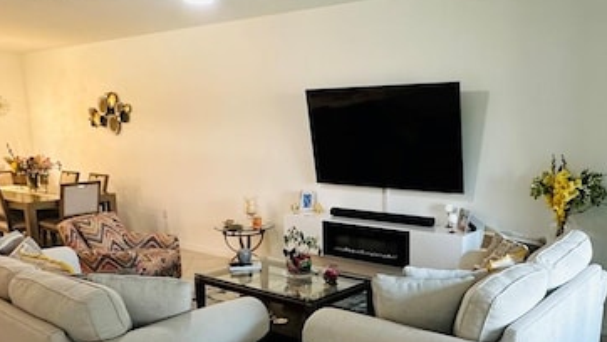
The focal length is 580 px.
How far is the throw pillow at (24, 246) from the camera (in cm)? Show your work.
Edges: (11, 251), (43, 252)
Actual size ~ 17.2 cm
Apparent size = sqrt((43 - 11)**2 + (252 - 251)**2) = 32 px
Depth = focal length * actual size / apparent size = 580 * 17.2 / 32 = 311.8 cm
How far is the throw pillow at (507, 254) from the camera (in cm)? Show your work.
Edges: (480, 251), (530, 251)
Actual size ~ 27.6 cm
Apparent size = 530 - 480 = 50 px
Depth = focal length * actual size / apparent size = 580 * 27.6 / 50 = 320.2 cm
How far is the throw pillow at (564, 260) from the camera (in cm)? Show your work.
Edges: (545, 272), (591, 240)
Actual size ~ 26.9 cm
Apparent size = sqrt((591 - 545)**2 + (272 - 240)**2) = 56 px
Depth = focal length * actual size / apparent size = 580 * 26.9 / 56 = 278.6 cm
